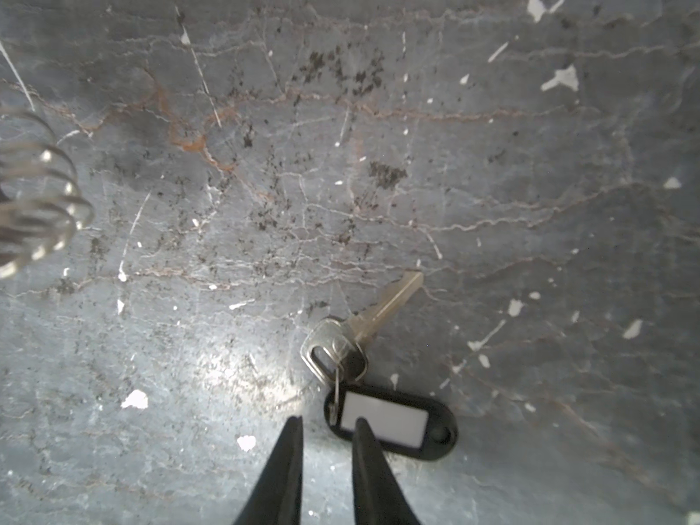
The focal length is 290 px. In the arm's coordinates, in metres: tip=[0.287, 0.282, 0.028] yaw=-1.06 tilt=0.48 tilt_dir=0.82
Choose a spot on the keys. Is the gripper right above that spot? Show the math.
Keys: pixel (389, 422)
Where the gripper would land: (338, 405)
Gap right in the picture ≈ 0.019 m
Gap up in the picture ≈ -0.005 m
Picture right, in the arm's axes = (cos(yaw), sin(yaw)) = (cos(-1.06), sin(-1.06)) = (0.489, -0.872)
Picture up, in the arm's axes = (-sin(yaw), cos(yaw)) = (0.872, 0.489)
Move = gap right * picture right + gap up * picture up = 0.019 * (0.489, -0.872) + (-0.005) * (0.872, 0.489) = (0.005, -0.019) m
New position = tip + move = (0.287, 0.282) + (0.005, -0.019) = (0.292, 0.263) m
Length of the move = sqrt(0.005^2 + (-0.019)^2) = 0.01965 m
Lined up (within 0.02 m)? 0.01965 < 0.02, so yes
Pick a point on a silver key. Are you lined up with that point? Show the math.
Silver key: pixel (379, 309)
Where the gripper would land: (338, 405)
Gap right in the picture ≈ 0.015 m
Gap up in the picture ≈ 0.034 m
Picture right, in the arm's axes = (cos(yaw), sin(yaw)) = (cos(-1.06), sin(-1.06)) = (0.489, -0.872)
Picture up, in the arm's axes = (-sin(yaw), cos(yaw)) = (0.872, 0.489)
Move = gap right * picture right + gap up * picture up = 0.015 * (0.489, -0.872) + 0.034 * (0.872, 0.489) = (0.037, 0.004) m
New position = tip + move = (0.287, 0.282) + (0.037, 0.004) = (0.324, 0.286) m
Length of the move = sqrt(0.037^2 + 0.004^2) = 0.037 m
Lined up (within 0.02 m)? 0.037 >= 0.02, so no
